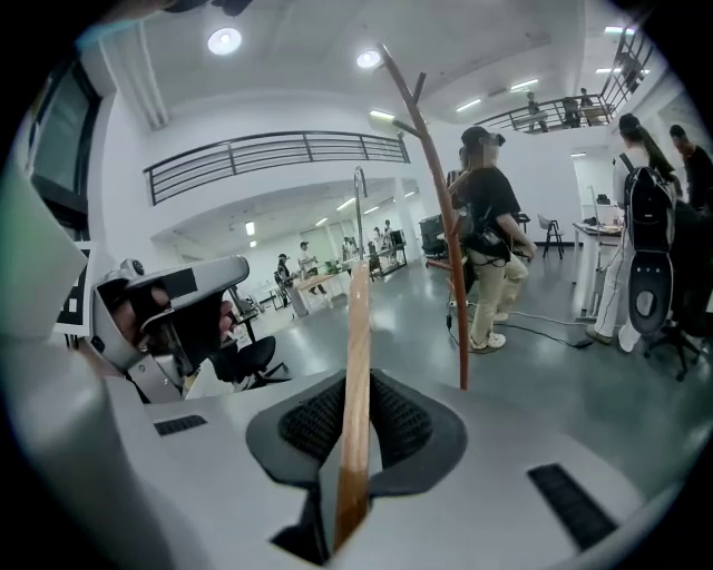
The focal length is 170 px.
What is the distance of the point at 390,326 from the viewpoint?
211.1 centimetres

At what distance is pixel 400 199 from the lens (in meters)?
4.437

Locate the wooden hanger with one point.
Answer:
(357, 333)

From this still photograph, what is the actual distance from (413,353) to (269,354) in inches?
54.13

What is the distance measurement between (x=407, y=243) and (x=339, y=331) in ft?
11.747

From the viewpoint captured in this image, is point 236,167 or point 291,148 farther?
point 291,148

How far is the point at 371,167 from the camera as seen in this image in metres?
3.794

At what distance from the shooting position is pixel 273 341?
5.324ft

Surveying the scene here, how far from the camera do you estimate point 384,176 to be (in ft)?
13.167

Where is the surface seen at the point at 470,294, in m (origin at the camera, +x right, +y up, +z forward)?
(1.514, -0.086, 2.090)

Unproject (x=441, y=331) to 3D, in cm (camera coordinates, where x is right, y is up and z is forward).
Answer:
(86.5, -46.1, 167.9)

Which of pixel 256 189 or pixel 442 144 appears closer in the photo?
pixel 256 189

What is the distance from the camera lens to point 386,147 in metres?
4.109

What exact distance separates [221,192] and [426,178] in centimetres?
503.6

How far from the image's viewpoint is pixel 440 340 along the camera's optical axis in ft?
5.122

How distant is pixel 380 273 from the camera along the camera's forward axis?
4425mm

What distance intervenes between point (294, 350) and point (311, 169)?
347.8 cm

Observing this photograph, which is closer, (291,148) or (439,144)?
(291,148)
